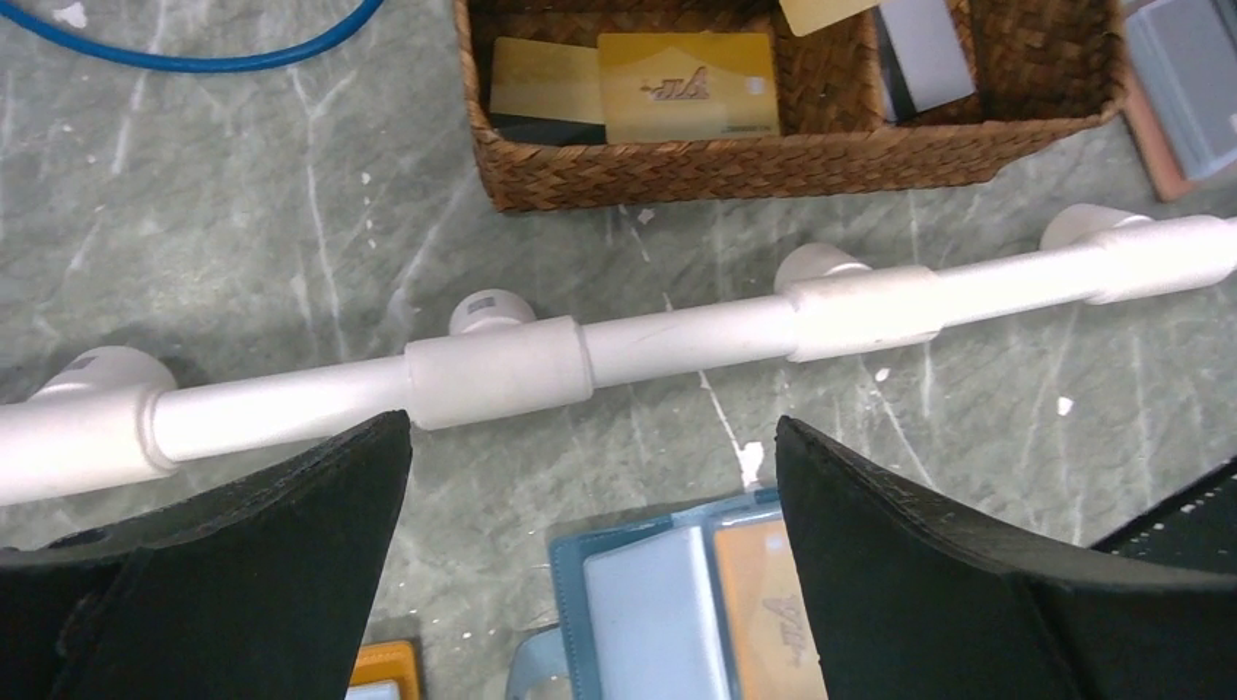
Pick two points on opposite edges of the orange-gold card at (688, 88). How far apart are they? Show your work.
Physical span ≈ 8.4 cm
Edges: (603, 88), (775, 88)
Apparent span = 775 - 603 = 172 px
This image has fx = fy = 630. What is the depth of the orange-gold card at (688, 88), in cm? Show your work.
Distance = focal length · physical span / apparent span = 630 · 8.4 / 172 = 30.8 cm
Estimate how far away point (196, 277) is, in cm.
26.9
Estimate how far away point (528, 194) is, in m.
0.263
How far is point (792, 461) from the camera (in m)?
0.134
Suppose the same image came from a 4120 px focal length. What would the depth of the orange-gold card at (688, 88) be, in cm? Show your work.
Distance = focal length · physical span / apparent span = 4120 · 8.4 / 172 = 201.2 cm
